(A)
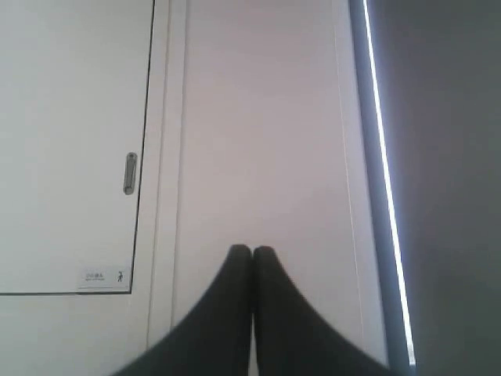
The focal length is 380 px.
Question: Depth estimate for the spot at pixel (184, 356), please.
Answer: 6.4 cm

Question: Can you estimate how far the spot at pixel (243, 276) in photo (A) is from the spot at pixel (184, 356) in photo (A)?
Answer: 3.3 cm

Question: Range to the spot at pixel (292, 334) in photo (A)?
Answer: 7.1 cm

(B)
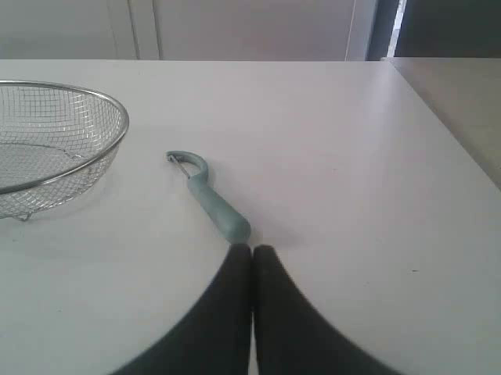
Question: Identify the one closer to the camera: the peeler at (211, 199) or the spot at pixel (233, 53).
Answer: the peeler at (211, 199)

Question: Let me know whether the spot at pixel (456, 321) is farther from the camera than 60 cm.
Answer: no

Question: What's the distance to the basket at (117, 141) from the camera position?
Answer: 34.9 cm

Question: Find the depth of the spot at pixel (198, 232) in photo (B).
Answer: 34.9 cm

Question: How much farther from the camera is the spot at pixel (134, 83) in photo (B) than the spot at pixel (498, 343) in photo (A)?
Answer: 38.7 cm

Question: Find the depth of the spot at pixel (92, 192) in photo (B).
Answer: 39.2 cm

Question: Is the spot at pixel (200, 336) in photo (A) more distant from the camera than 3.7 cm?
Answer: yes

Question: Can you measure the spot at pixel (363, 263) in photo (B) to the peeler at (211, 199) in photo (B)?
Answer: 14.7 cm

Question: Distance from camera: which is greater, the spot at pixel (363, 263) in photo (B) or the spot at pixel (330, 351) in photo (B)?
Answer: the spot at pixel (363, 263) in photo (B)

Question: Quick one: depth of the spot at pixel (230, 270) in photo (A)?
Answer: 9.7 cm

